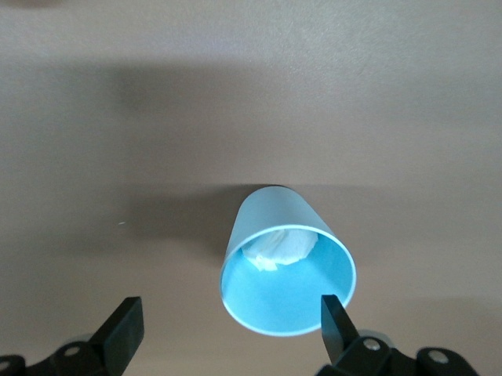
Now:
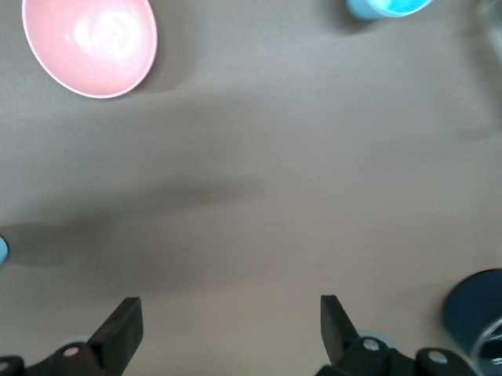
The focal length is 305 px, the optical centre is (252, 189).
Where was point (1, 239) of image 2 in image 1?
out of view
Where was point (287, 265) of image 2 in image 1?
[233, 347]
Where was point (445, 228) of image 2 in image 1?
[483, 324]
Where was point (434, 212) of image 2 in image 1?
[475, 301]
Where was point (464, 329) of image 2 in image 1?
out of view
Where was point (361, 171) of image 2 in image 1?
[381, 226]
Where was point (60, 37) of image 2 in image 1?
out of view
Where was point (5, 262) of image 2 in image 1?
out of view
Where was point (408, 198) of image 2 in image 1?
[442, 276]
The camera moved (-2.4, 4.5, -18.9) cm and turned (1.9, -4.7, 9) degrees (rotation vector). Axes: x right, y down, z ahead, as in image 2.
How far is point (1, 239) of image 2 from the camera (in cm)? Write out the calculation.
In image 1: out of view, so can't triangulate
Depth by eye: about 44.9 cm
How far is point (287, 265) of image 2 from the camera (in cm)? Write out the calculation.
In image 1: (233, 347)
Lens distortion: small
Without the rotation = (233, 347) rotated by (-1.9, 4.7, -9) degrees = (284, 359)
Shift in y = 359 - 265 = 94 px
Pixels from centre = 359 - 189 = 170 px
Depth = (focal length * move down - pixels from centre * move ahead) / shift = (305 * 4.5 - 170 * (-18.9)) / 94 = (1372.5 - (-3213)) / 94 = 4585.5 / 94 = 48.8 cm
